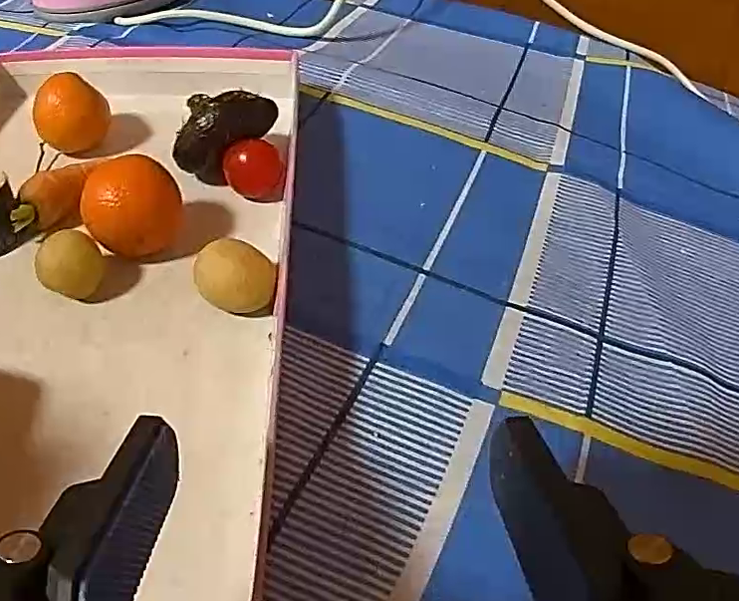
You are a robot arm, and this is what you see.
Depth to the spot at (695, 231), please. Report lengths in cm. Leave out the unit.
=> 29.4
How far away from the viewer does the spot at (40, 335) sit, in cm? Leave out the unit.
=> 20.0
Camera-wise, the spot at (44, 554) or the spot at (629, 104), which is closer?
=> spot at (44, 554)
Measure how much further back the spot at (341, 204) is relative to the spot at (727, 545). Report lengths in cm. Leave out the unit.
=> 10.3
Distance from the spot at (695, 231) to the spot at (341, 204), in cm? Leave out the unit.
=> 18.9
